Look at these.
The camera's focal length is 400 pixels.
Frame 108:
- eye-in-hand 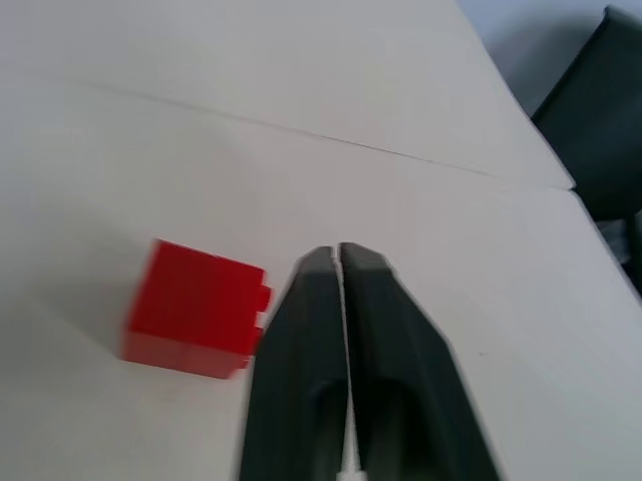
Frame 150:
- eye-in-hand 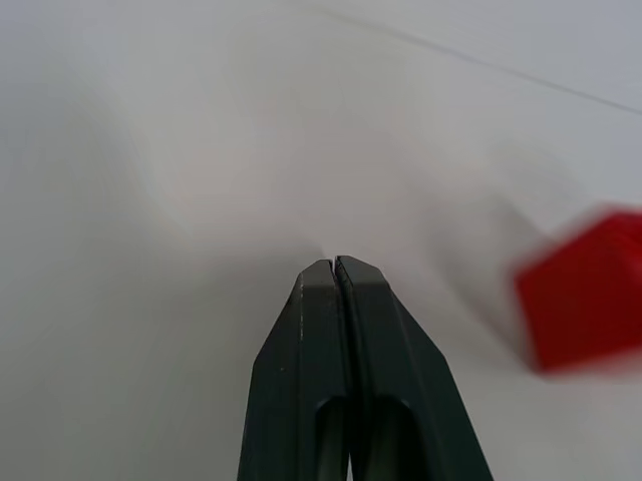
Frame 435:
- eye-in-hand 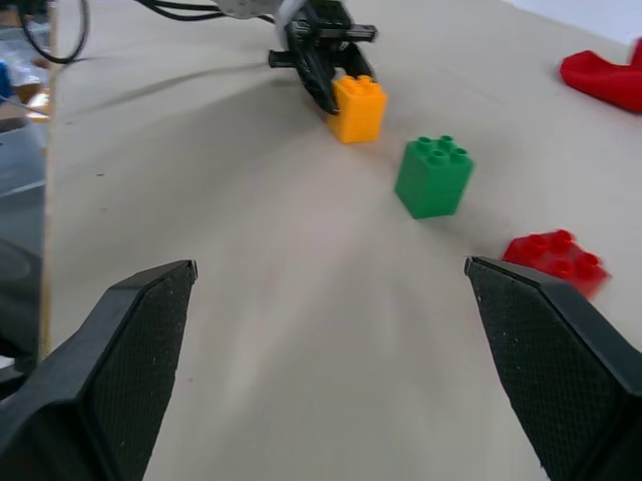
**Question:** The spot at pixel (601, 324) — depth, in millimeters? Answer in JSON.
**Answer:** {"answer_mm": 65}

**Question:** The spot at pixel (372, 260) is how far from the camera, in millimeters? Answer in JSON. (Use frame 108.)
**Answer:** {"answer_mm": 81}

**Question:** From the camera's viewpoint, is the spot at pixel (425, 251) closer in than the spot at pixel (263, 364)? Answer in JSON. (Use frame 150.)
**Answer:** {"answer": false}

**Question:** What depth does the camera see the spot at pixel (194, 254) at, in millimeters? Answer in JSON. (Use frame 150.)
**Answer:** {"answer_mm": 112}

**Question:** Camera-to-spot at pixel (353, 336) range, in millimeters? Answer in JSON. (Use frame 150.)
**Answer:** {"answer_mm": 66}

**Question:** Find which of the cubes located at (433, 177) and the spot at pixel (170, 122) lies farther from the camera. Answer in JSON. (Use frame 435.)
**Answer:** {"answer": "spot at pixel (170, 122)"}

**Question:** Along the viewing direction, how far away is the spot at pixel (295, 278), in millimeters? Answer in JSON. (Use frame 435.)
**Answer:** {"answer_mm": 207}

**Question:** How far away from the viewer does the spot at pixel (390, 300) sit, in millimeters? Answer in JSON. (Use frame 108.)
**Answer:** {"answer_mm": 70}

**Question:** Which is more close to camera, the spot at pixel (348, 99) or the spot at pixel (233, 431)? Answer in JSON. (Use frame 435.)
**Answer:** {"answer": "spot at pixel (233, 431)"}

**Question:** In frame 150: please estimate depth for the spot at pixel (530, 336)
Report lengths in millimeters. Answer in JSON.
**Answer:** {"answer_mm": 124}

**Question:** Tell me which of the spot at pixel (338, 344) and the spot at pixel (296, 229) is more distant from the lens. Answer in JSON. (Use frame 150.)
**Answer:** {"answer": "spot at pixel (296, 229)"}

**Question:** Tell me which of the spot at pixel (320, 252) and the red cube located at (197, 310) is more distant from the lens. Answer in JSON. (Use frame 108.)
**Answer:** {"answer": "red cube located at (197, 310)"}

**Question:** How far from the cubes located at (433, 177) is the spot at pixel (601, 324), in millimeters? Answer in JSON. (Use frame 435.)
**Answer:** {"answer_mm": 168}

